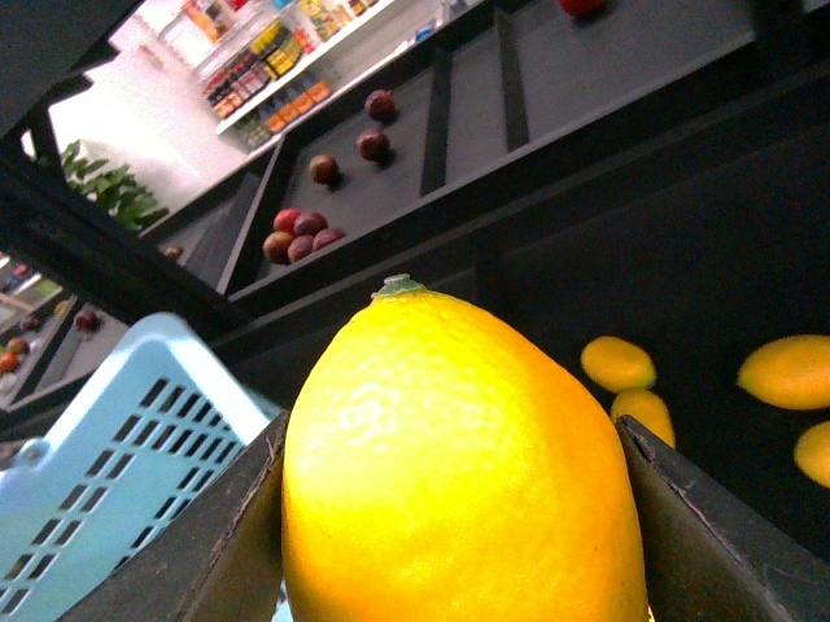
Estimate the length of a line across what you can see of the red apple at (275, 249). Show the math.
Physical size ≈ 7.3 cm
Endpoints: (272, 262), (281, 231)
Size in pixels = √((281 - 272)² + (262 - 231)²) = 32 px
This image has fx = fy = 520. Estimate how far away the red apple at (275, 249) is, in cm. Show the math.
Distance = focal length · physical size / size in pixels = 520 · 7.3 / 32 = 118.6 cm
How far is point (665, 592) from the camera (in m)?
0.080
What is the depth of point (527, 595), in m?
0.066
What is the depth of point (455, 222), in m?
0.874
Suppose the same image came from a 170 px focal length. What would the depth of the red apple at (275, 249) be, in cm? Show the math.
Distance = focal length · physical size / size in pixels = 170 · 7.3 / 32 = 38.8 cm
